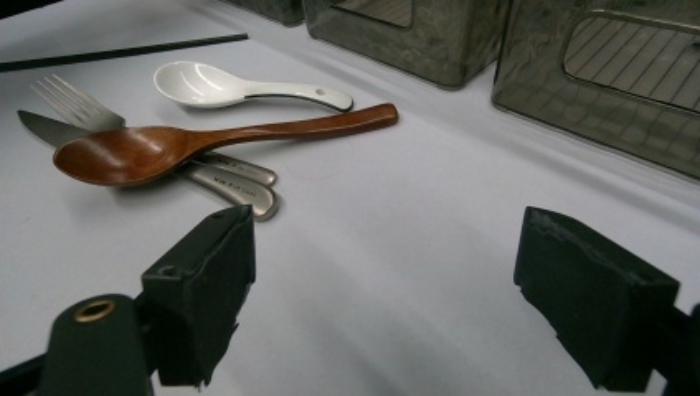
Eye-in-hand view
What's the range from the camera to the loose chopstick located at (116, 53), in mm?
323 mm
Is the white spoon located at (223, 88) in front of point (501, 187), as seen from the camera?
No
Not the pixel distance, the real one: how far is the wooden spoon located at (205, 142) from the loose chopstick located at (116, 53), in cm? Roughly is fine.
21 cm
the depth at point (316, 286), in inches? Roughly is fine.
6 in
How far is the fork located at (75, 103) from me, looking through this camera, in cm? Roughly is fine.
27 cm
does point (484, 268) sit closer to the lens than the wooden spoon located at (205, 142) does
Yes
